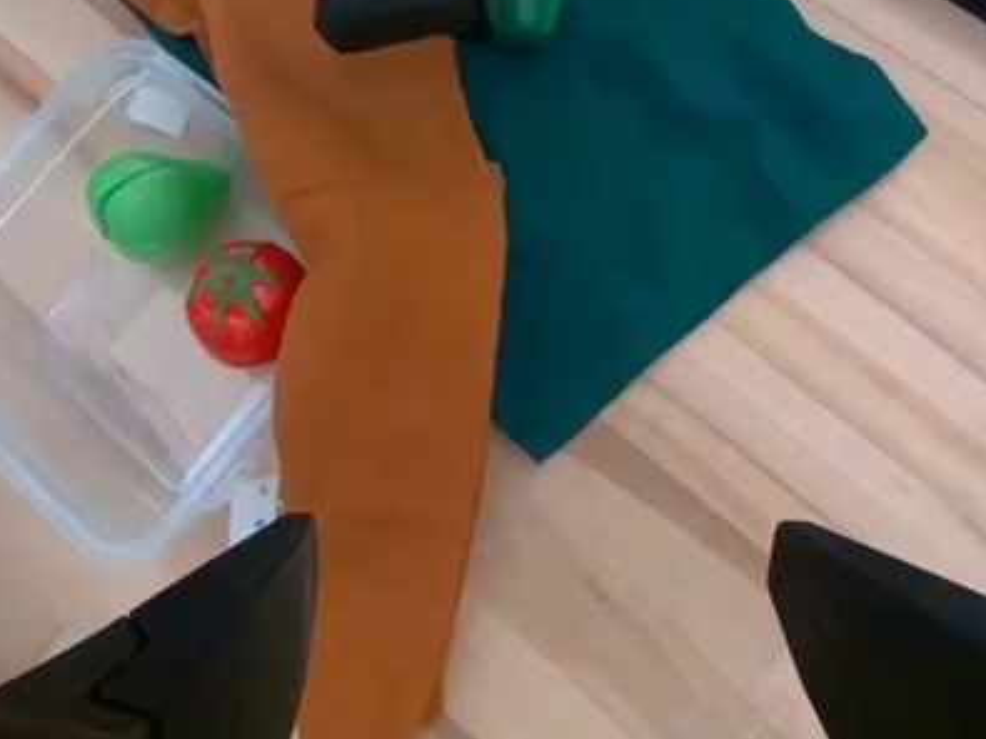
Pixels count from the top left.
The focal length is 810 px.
Does the teal cloth @ (x=687, y=131) appear somewhere other than right of the photo's centre? -> no
Would it be wrong to say the red toy tomato @ (x=245, y=283) is in the left half of the picture? -> no
